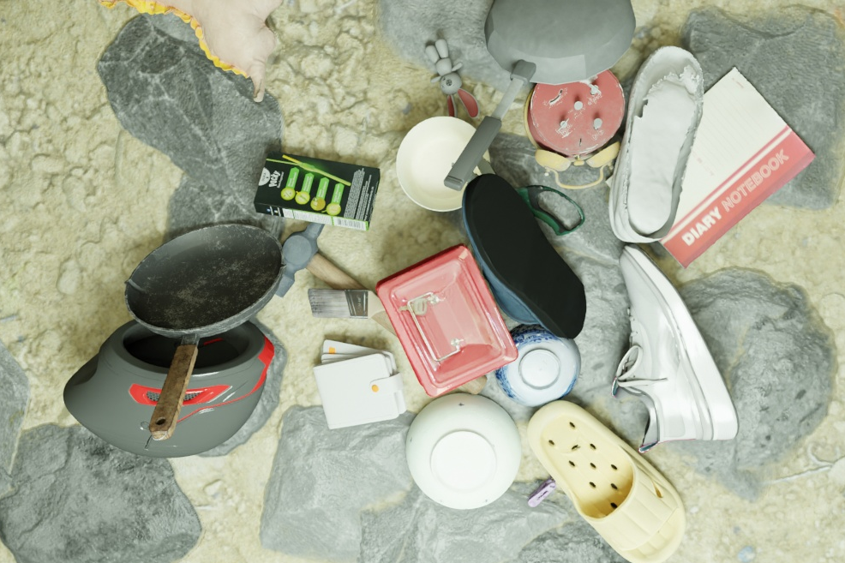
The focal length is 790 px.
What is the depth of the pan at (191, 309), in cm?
93.1
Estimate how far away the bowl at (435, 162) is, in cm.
99.2
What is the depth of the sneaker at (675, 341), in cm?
97.3
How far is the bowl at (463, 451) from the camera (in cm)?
101.4
